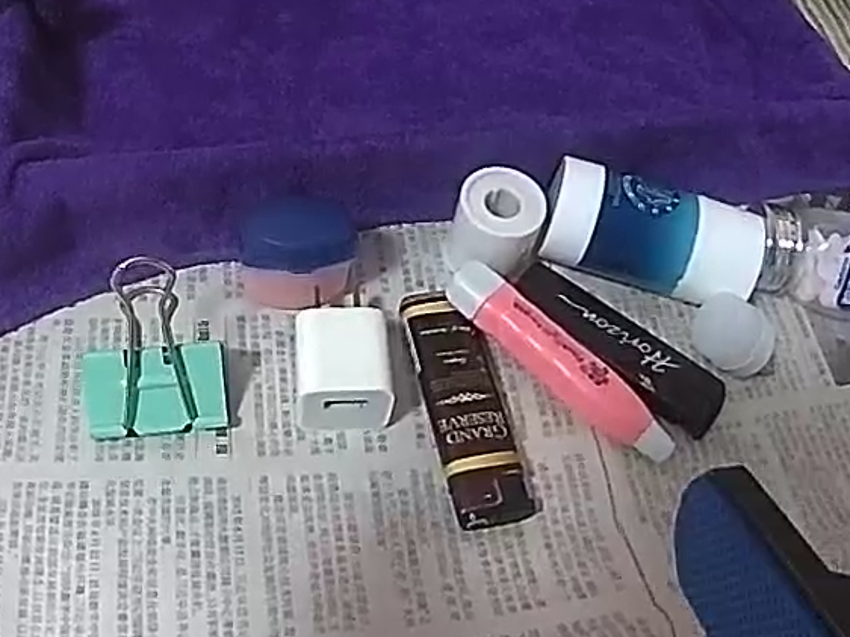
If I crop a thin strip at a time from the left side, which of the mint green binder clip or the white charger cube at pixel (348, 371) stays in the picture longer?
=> The white charger cube.
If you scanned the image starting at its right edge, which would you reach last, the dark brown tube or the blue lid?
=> The blue lid.
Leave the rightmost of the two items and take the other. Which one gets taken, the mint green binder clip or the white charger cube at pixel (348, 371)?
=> The mint green binder clip.
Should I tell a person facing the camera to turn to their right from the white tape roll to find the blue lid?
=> Yes.
